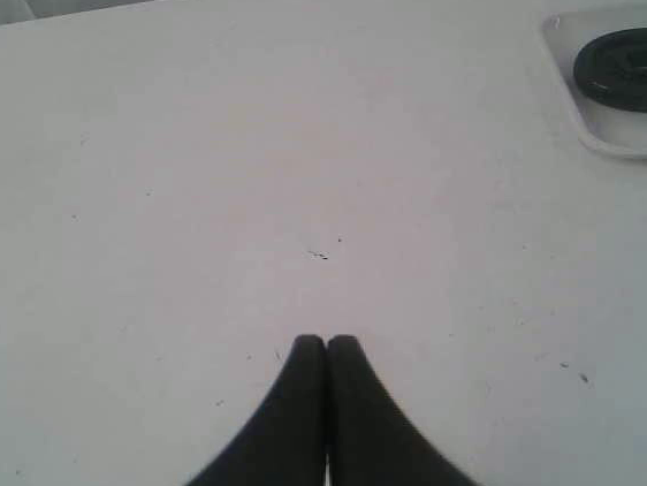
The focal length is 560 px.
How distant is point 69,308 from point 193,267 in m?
0.075

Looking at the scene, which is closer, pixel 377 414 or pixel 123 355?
pixel 377 414

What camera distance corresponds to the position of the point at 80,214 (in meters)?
0.398

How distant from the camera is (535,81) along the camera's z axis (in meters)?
0.424

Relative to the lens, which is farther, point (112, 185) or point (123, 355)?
point (112, 185)

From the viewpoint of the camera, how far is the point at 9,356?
31.5 cm

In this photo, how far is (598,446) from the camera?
9.08 inches

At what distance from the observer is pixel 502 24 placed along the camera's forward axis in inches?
19.48

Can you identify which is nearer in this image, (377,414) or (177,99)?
(377,414)

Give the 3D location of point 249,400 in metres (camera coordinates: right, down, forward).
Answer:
(-0.035, 0.074, 0.271)

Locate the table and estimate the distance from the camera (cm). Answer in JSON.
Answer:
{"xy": [183, 205], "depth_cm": 38.6}

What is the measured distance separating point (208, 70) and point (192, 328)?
0.302 meters

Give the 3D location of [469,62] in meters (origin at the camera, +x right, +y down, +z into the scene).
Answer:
(0.118, -0.146, 0.457)

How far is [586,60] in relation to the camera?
0.413 meters

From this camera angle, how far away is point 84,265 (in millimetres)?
359

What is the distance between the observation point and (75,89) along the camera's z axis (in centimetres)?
54.3

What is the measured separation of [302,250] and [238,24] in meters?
0.353

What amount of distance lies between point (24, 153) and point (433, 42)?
35.9cm
